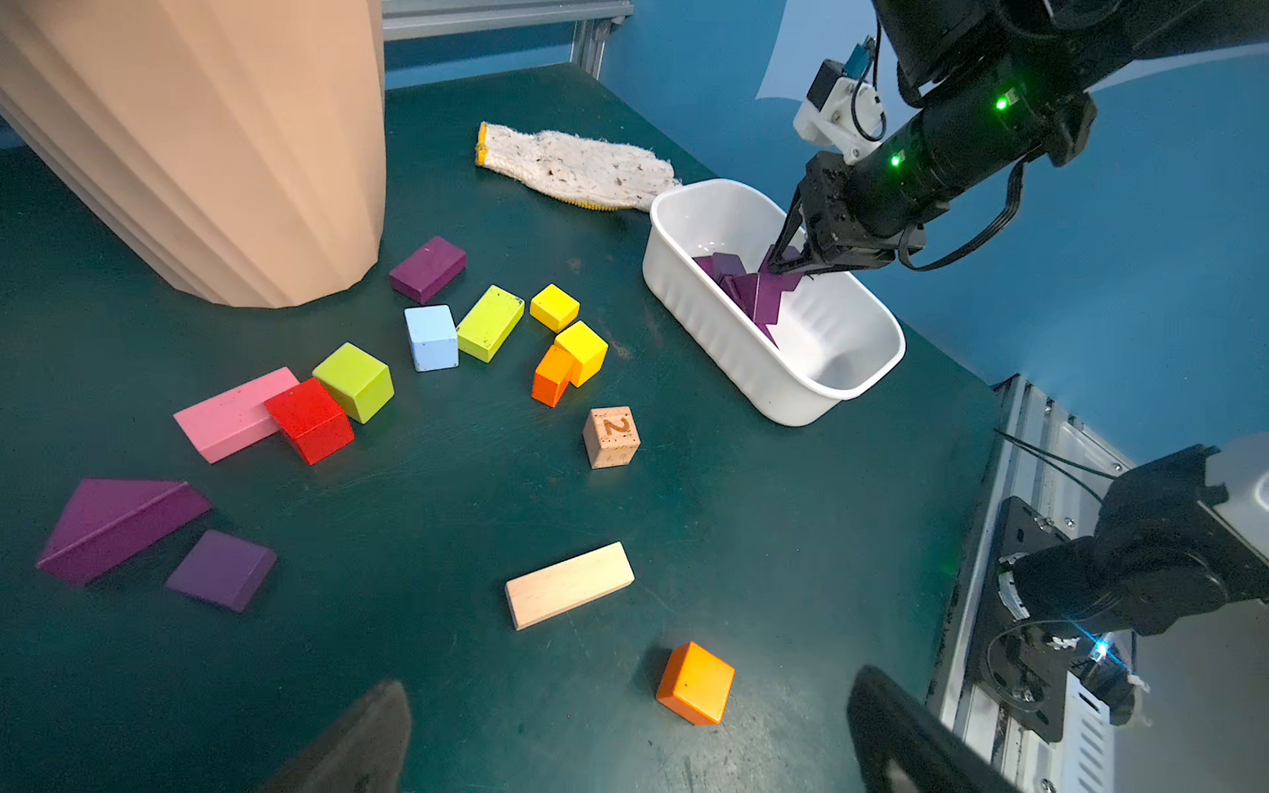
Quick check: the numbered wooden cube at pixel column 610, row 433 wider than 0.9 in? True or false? True
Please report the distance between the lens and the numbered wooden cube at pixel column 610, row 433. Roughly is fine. ~12 in
